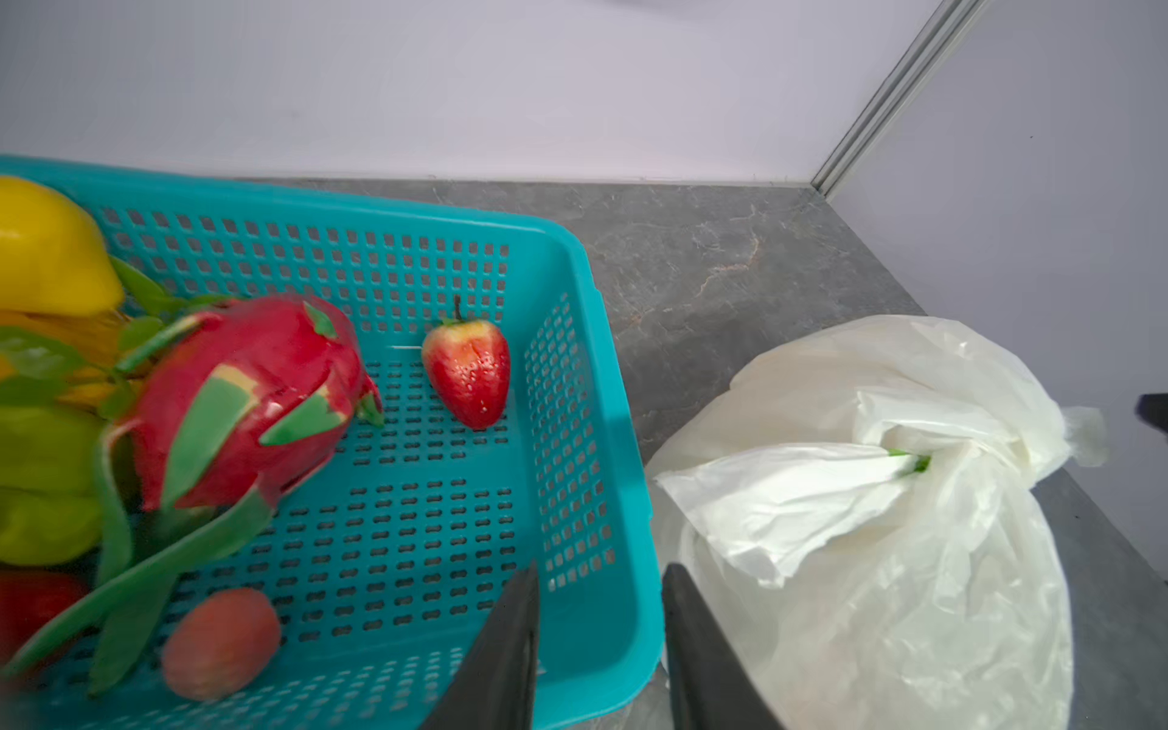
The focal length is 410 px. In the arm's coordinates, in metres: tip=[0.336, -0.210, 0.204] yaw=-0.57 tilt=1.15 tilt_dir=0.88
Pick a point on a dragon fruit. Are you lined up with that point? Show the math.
Dragon fruit: pixel (247, 391)
Spot straight below the gripper: (499, 665)
Offset right in the picture ≈ -0.137 m
Offset up in the picture ≈ 0.089 m
Picture right, in the arm's axes = (cos(yaw), sin(yaw)) = (cos(-0.57), sin(-0.57)) = (0.842, -0.540)
Picture up, in the arm's axes = (-sin(yaw), cos(yaw)) = (0.540, 0.842)
Move = offset right · picture right + offset up · picture up = -0.137 · (0.842, -0.540) + 0.089 · (0.540, 0.842) = (-0.067, 0.149) m
Goal = tip + move = (0.336, -0.210) + (-0.067, 0.149) = (0.269, -0.061) m
Distance to move = √((-0.067)² + 0.149²) = 0.163 m
Lined up (within 0.02 m)? 0.163 ≥ 0.02, so no
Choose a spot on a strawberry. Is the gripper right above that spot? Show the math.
Strawberry: pixel (467, 373)
Spot straight below the gripper: (499, 665)
Offset right in the picture ≈ -0.046 m
Offset up in the picture ≈ 0.152 m
Picture right, in the arm's axes = (cos(yaw), sin(yaw)) = (cos(-0.57), sin(-0.57)) = (0.842, -0.540)
Picture up, in the arm's axes = (-sin(yaw), cos(yaw)) = (0.540, 0.842)
Move = offset right · picture right + offset up · picture up = -0.046 · (0.842, -0.540) + 0.152 · (0.540, 0.842) = (0.043, 0.153) m
Goal = tip + move = (0.336, -0.210) + (0.043, 0.153) = (0.379, -0.057) m
Distance to move = √(0.043² + 0.153²) = 0.159 m
Lined up (within 0.02 m)? 0.159 ≥ 0.02, so no
